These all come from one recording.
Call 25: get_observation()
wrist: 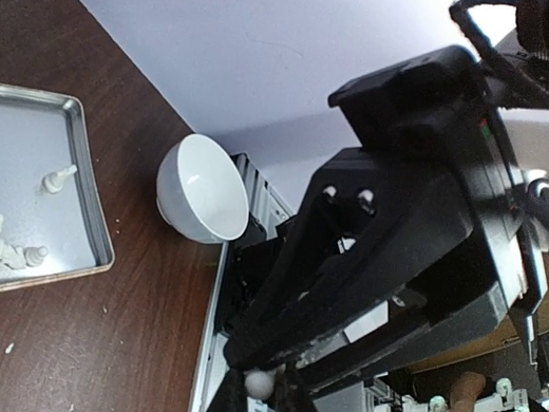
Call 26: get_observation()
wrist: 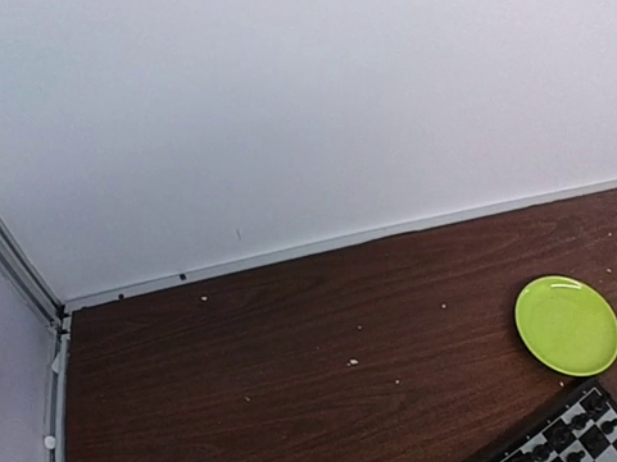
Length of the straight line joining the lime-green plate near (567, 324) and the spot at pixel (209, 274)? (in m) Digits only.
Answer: 0.485
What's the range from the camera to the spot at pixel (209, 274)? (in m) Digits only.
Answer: 0.589
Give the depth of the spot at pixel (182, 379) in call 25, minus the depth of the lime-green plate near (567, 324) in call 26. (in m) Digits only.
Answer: -0.160
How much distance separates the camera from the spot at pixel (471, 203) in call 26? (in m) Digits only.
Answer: 0.647
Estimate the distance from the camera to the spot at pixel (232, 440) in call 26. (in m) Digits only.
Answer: 0.414
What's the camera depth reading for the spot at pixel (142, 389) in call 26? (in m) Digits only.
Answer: 0.463
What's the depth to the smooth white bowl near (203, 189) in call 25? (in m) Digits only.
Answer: 0.403
